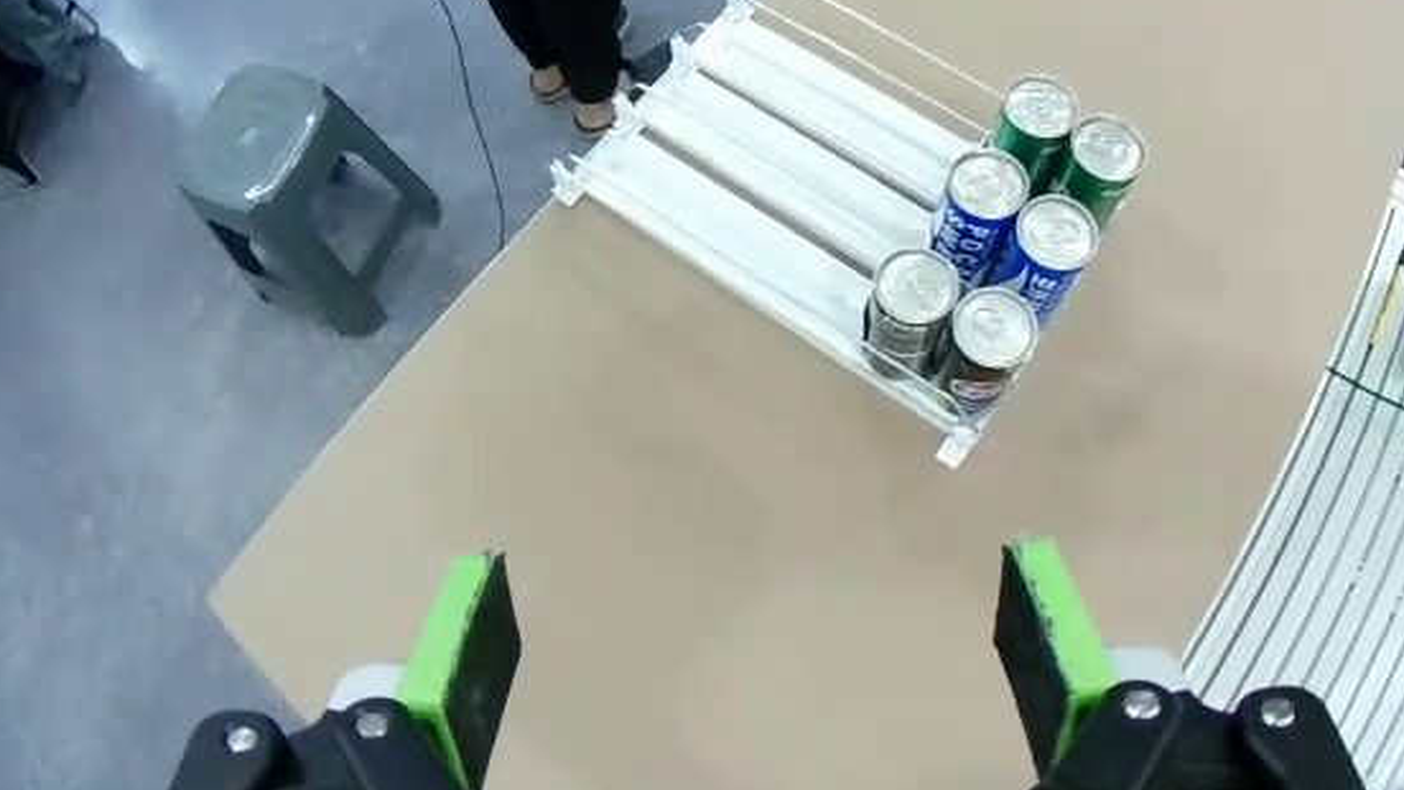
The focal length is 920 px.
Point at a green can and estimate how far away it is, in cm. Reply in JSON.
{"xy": [1107, 149], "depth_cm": 56.8}
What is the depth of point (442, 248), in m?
1.713
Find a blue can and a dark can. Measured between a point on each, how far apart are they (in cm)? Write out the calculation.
Blue can: pixel (989, 187), depth ≈ 56.0 cm
Dark can: pixel (916, 284), depth ≈ 55.3 cm
Offset in the image plane ≈ 7.8 cm
Depth offset = 56.0 - 55.3 = 0.7 cm
Total distance = sqrt(offset in the image plane^2 + depth offset^2) = sqrt(7.8^2 + 0.7^2) = 7.8 cm
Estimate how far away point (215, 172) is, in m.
1.314
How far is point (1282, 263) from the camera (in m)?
0.686
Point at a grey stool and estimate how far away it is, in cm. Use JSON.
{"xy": [276, 131], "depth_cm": 134.0}
